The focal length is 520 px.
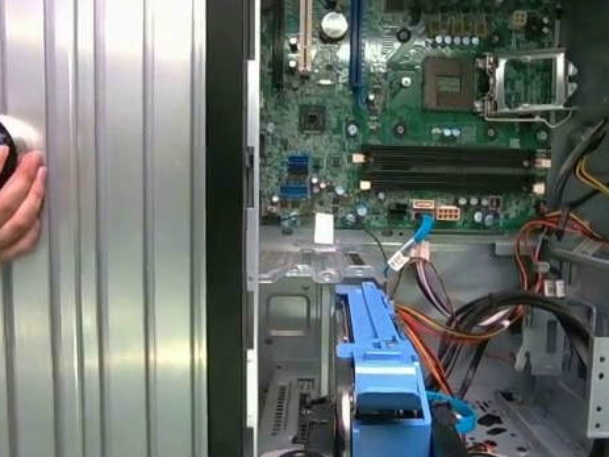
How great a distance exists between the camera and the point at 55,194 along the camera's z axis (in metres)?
0.446

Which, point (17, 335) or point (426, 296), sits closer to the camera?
point (426, 296)

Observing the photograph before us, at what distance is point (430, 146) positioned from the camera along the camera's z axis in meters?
0.416

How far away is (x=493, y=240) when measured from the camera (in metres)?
0.432

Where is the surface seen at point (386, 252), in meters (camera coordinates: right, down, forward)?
(0.068, 0.020, 0.431)

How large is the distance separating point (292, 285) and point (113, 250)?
153mm

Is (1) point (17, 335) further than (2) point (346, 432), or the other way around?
(1) point (17, 335)

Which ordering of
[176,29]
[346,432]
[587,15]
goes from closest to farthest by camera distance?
1. [346,432]
2. [587,15]
3. [176,29]

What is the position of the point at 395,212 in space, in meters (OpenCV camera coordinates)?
(0.073, -0.013, 0.413)

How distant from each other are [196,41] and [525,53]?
26.6 centimetres

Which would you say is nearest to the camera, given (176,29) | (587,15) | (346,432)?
(346,432)

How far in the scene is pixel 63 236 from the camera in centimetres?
44.8

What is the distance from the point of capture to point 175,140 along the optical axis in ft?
1.446

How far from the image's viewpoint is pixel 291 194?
0.419m

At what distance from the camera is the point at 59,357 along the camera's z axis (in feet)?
1.502

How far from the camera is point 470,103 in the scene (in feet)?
1.355

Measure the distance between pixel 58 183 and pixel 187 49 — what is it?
0.154 metres

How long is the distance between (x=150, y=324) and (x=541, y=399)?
339 millimetres

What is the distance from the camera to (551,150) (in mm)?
425

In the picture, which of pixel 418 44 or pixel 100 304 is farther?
pixel 100 304

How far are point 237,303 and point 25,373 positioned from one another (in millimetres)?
286

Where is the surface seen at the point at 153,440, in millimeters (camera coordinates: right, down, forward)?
(-132, 185, 460)

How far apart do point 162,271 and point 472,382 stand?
285 millimetres
